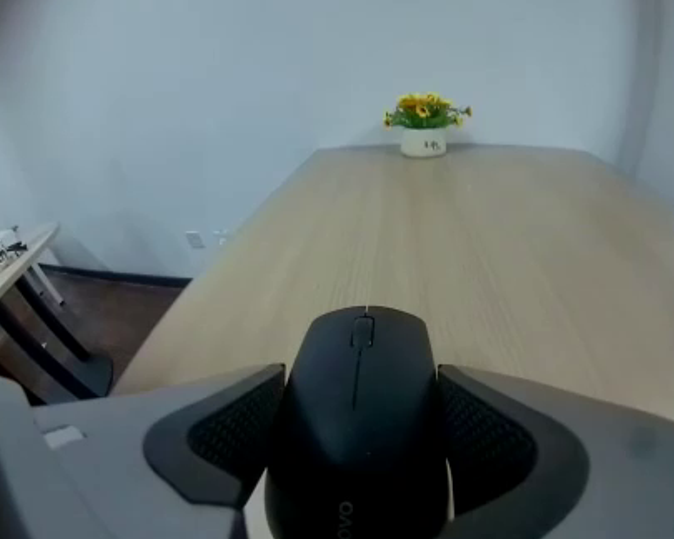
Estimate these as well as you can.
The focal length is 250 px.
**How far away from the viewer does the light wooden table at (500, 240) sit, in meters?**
Somewhere near 0.296 m.

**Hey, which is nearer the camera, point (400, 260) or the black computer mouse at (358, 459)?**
Going with the black computer mouse at (358, 459).

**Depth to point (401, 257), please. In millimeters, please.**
Around 306 mm.

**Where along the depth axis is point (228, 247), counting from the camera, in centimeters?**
39.1 cm or so.

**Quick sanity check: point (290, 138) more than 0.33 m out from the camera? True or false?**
true

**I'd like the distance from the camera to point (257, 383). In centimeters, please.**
I'd estimate 9.8 cm.

